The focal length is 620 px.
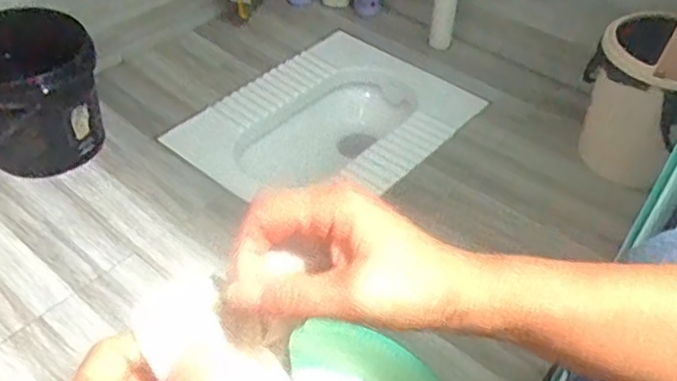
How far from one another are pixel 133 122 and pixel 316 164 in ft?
1.27

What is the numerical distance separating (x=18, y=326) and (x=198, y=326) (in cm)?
73.2

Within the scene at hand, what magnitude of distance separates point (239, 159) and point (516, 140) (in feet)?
1.80

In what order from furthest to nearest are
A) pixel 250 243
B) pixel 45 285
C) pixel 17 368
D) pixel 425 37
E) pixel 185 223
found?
pixel 425 37 > pixel 185 223 > pixel 45 285 > pixel 17 368 > pixel 250 243

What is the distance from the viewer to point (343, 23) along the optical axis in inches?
59.85

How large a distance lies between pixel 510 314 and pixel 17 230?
0.96m

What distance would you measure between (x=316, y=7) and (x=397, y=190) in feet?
2.10

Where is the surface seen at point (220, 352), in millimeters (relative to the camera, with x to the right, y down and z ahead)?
(-57, 79, 302)

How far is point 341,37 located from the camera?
1498 millimetres

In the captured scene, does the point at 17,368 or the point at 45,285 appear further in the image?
the point at 45,285

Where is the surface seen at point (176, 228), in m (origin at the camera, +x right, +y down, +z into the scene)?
(-0.272, 0.064, 1.051)

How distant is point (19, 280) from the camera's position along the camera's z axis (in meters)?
0.96

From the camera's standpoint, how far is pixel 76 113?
1.09m

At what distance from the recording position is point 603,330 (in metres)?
0.29

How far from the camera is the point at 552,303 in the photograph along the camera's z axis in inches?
11.57

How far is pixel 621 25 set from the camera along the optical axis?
1.09 m

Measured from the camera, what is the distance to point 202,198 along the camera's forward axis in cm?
110.2

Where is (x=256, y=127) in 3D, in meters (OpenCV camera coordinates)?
(-0.170, -0.131, 1.298)

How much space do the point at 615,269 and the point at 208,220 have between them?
83.1 cm

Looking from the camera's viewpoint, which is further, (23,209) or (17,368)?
(23,209)

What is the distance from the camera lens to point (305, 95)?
53.75 inches

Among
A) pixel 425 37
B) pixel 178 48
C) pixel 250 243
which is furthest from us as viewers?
pixel 425 37

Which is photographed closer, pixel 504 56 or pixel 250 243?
pixel 250 243
